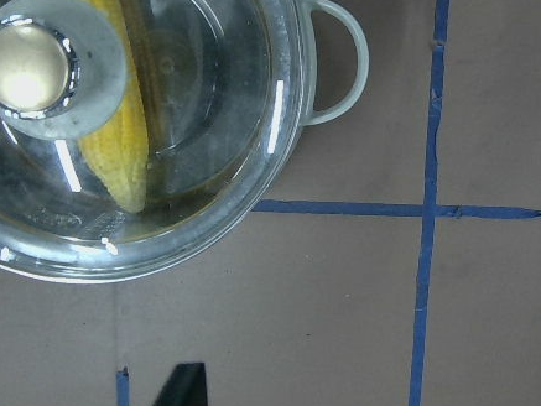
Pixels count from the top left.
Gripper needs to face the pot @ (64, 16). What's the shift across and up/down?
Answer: 13.5 cm left / 11.6 cm up
